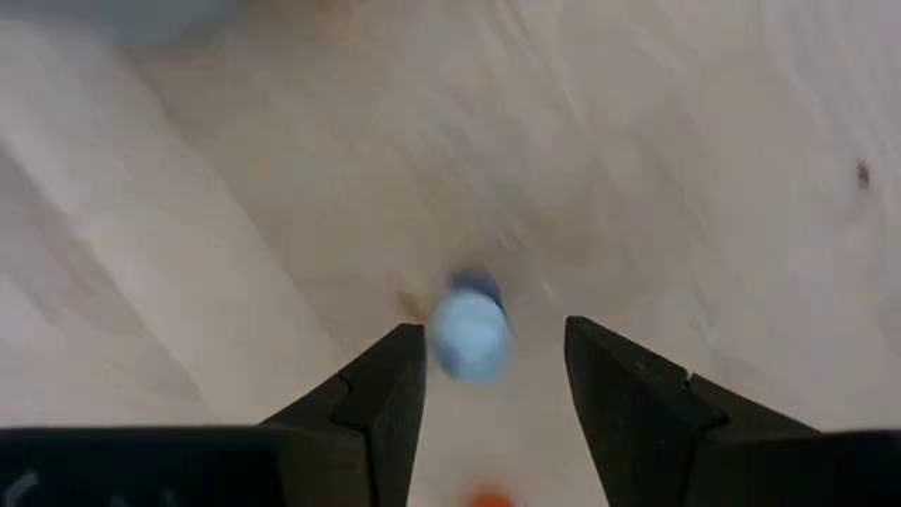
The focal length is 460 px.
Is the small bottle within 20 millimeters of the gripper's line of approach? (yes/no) yes
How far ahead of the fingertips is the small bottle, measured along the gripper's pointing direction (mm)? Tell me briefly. The small bottle: 7 millimeters.
